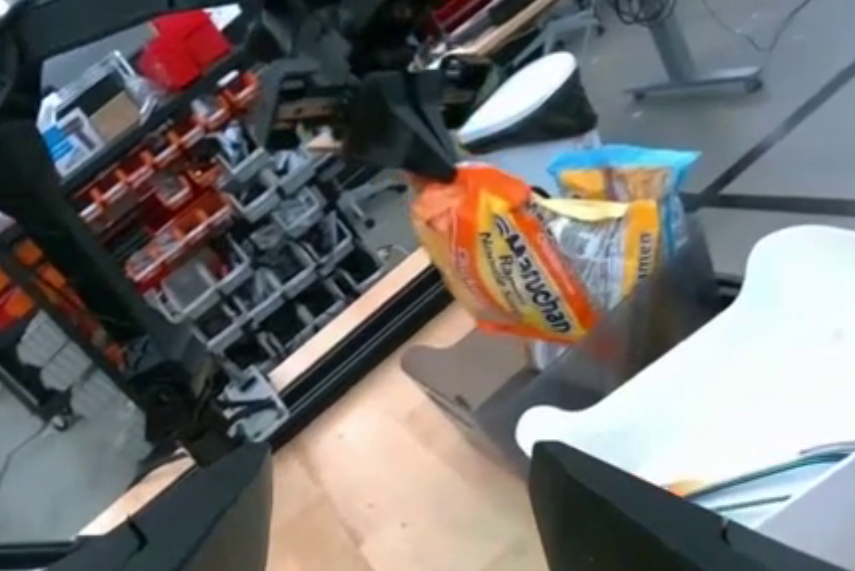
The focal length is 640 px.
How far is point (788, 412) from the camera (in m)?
0.35
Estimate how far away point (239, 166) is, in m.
2.13
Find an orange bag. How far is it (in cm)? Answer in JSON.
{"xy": [478, 213], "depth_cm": 38.9}
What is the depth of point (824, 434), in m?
0.33
